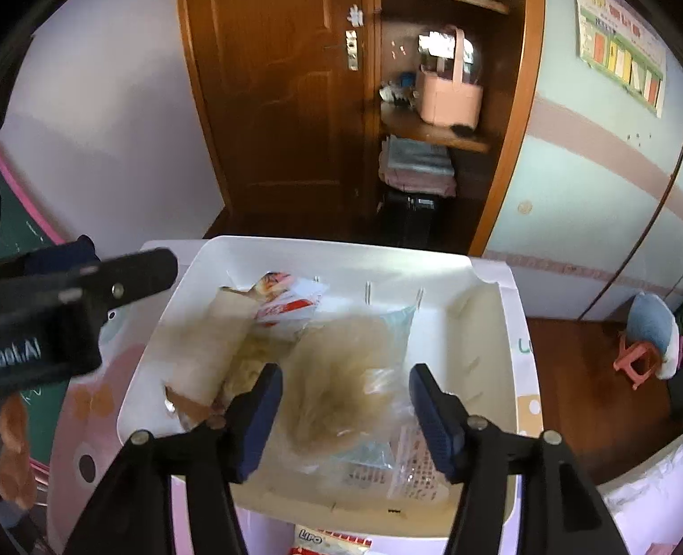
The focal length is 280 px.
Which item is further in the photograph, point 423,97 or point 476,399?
point 423,97

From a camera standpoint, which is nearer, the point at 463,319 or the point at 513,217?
the point at 463,319

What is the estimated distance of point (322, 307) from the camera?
1.058 feet

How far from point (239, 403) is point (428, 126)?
0.818m

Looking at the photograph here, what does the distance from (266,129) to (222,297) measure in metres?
1.245

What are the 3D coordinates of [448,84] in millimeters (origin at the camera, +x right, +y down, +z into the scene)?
(288, -539, 571)

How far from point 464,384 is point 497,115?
65.6cm

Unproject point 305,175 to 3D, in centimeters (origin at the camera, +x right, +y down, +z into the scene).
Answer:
(-19.4, -54.6, 138.3)

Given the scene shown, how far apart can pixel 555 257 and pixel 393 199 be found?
0.650m

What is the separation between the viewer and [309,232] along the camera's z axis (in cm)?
143.7

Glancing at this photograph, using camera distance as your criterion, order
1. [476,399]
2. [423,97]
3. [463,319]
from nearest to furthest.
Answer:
[476,399] < [463,319] < [423,97]

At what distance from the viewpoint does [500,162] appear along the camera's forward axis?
56.1 cm

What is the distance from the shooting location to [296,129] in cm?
118.9

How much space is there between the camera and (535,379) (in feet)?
0.799

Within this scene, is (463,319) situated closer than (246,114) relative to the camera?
Yes

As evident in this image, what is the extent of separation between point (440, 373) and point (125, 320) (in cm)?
44.9

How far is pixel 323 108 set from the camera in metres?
1.096

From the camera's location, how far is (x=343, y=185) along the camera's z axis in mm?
1403

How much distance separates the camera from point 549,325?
3.305 ft

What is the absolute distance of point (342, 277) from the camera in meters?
0.302

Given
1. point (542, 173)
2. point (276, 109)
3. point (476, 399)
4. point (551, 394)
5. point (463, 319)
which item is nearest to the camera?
point (476, 399)

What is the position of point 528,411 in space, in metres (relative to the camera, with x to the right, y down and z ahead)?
(0.205, 0.142, 0.220)

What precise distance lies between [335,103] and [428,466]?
1.311m
